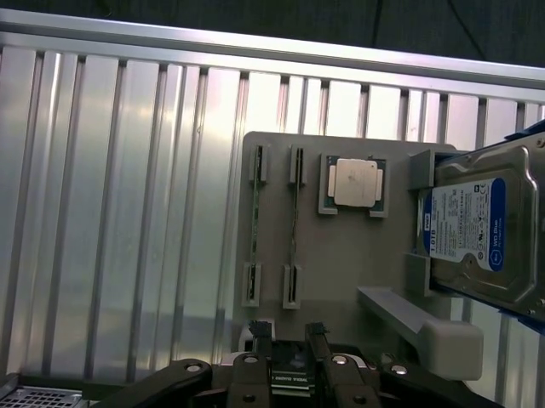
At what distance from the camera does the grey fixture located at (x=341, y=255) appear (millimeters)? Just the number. 314
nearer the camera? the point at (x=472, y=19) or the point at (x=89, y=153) point at (x=89, y=153)
